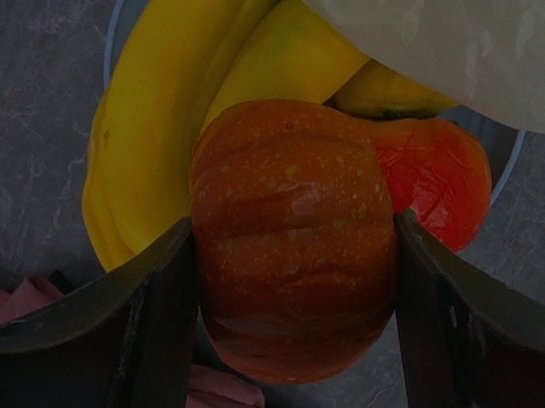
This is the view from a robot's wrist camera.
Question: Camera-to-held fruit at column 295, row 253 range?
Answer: Approximately 12.1 cm.

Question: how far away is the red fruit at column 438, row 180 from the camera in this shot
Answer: The camera is 18.6 cm from the red fruit at column 438, row 180.

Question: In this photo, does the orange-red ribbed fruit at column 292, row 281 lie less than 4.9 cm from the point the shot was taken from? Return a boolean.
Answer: False

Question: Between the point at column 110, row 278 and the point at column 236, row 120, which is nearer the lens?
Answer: The point at column 110, row 278 is nearer the lens.

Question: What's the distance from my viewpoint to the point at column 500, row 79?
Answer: That's 14.6 cm.

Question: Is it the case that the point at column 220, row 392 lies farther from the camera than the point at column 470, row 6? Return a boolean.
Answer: True

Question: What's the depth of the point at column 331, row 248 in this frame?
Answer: That's 12.1 cm.

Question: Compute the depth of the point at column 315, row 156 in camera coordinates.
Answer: Depth: 12.6 cm.

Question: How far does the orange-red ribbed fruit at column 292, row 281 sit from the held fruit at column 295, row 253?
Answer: Close to 0.6 cm.

